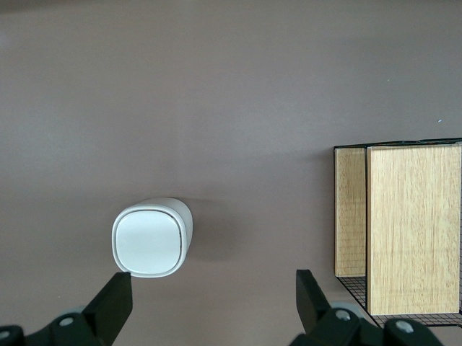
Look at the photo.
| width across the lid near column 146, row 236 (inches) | 4.6 |
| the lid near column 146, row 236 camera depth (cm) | 49.7 |
